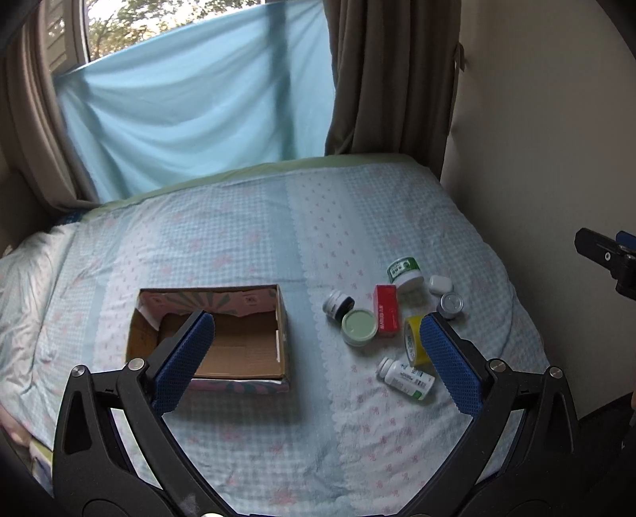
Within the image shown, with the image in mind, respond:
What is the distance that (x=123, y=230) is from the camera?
2.182ft

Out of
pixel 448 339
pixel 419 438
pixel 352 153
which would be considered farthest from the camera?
pixel 352 153

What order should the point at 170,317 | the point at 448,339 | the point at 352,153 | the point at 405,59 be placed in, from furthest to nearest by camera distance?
1. the point at 352,153
2. the point at 405,59
3. the point at 170,317
4. the point at 448,339

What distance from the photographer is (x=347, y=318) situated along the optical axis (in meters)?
0.447

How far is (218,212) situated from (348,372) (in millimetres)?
569

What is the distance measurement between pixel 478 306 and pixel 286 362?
439 millimetres

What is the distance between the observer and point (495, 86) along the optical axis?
1.678 feet

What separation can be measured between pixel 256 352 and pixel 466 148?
0.948 meters

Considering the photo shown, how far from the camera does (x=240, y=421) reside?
1.124 feet

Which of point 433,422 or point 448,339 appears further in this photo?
point 433,422

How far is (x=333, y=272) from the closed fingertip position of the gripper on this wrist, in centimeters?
42.7

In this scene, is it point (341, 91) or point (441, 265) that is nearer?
point (441, 265)

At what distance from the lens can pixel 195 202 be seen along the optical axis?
731 millimetres

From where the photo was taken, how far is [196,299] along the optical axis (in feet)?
1.447

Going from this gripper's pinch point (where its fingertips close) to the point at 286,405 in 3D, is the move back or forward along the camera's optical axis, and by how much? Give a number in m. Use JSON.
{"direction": "forward", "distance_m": 0.238}

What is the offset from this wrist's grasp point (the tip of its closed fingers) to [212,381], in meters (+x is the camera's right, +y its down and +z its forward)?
(-0.173, 0.191, 0.196)

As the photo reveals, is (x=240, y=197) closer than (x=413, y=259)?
No

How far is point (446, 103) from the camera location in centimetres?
71.2

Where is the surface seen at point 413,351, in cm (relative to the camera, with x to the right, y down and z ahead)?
(18.7, 21.2, 42.3)

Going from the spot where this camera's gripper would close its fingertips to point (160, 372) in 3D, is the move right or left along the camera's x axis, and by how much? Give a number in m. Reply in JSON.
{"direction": "left", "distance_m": 0.055}

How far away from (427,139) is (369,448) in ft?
3.382

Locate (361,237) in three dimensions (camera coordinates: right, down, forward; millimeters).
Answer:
(111, -15, 617)

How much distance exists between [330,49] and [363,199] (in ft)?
1.766

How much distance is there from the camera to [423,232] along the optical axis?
619 mm

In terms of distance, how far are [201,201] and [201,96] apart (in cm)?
47.3

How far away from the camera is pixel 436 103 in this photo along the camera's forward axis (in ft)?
2.427

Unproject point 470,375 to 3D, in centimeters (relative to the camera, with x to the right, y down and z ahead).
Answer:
(5.3, 4.6, 6.4)
